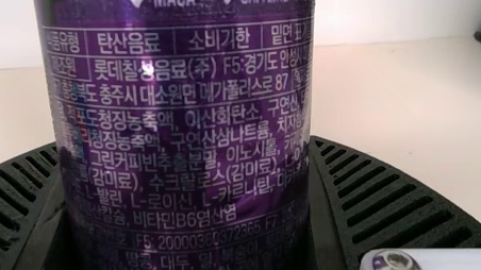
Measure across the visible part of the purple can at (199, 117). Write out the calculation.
Actual size ~ 5.2 cm
Opposite edges: (53, 117), (308, 117)
Apparent size = 308 - 53 = 255 px
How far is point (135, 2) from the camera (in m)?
0.067
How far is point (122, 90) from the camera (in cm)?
7.1
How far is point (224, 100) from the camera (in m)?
0.072
